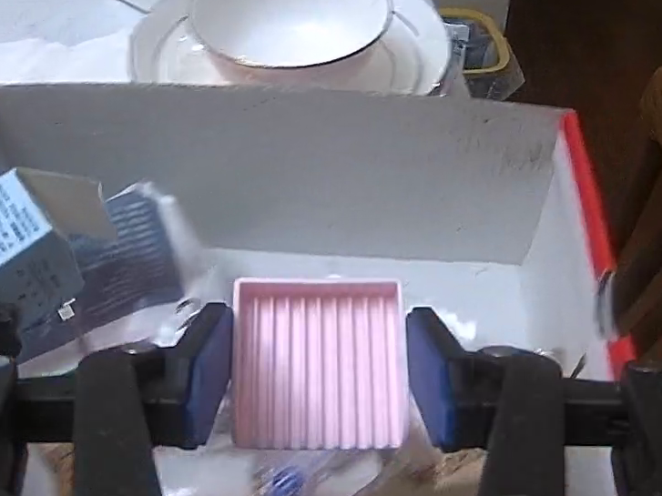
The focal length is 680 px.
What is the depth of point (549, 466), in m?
0.067
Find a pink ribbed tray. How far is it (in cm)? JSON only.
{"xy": [319, 368], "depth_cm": 14.6}
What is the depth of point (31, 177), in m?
0.181
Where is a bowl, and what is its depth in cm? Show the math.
Pixel: (289, 10)
Endpoints: (188, 15), (392, 10)
Size in the image = sqrt((392 - 188)^2 + (15 - 10)^2) = 204 px
Physical size ≈ 11.6 cm
Depth = focal length * physical size / size in the image = 680 * 11.6 / 204 = 38.7 cm
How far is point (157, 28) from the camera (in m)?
0.435
